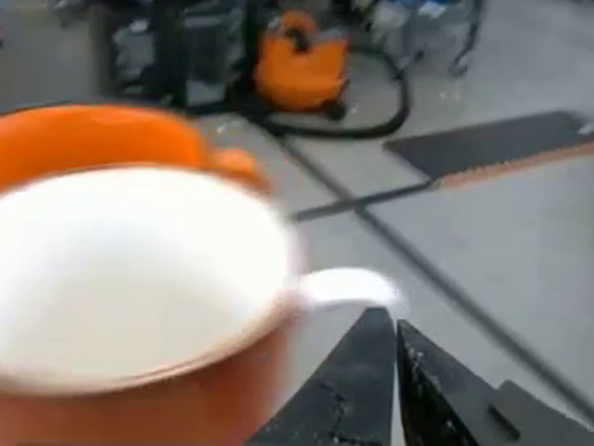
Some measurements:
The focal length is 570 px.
**Quick one: depth of pixel <466, 126>? Tell me briefly.**
Roughly 2.99 m.

**From the camera's point of view, is pixel <526, 360> or pixel <349, 171> farther away? Tell me briefly.**
Farther: pixel <349, 171>

**How far does the camera sit from pixel <446, 41>? Answer in a sentence.**
It's roughly 3.75 m from the lens.

**Out of pixel <261, 272> and pixel <575, 237>, which one is the farther away? Answer in a sentence.**
The farther one is pixel <575, 237>.

**What is the distance between pixel <526, 360> and pixel <261, 272>, measured point to point? Tell me briefly.**
Close to 1.69 m.

**What's the depth to pixel <362, 170>? Tell me briefly.**
Looks like 2.52 m.

**how far between pixel <362, 170> and pixel <349, 171>
Answer in a sentence.**
My estimate is 0.06 m.

